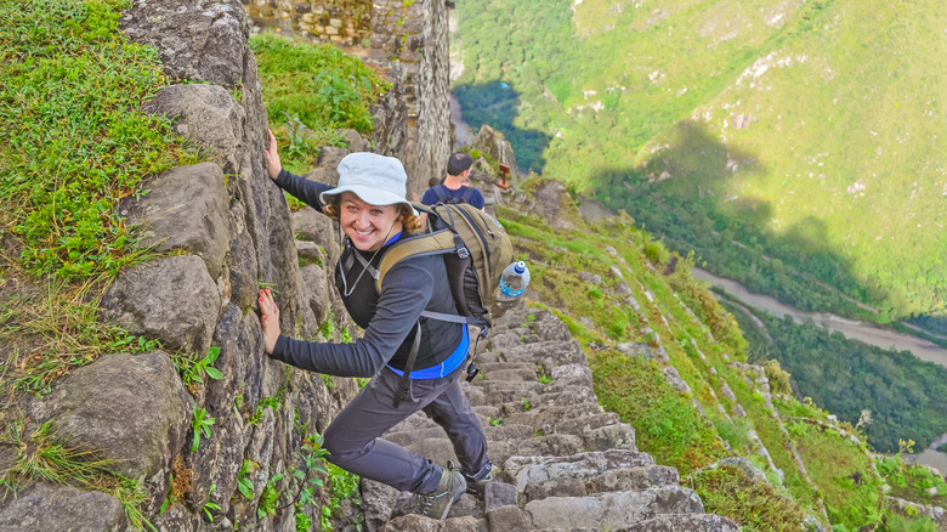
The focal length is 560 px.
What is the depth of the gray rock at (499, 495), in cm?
434.4
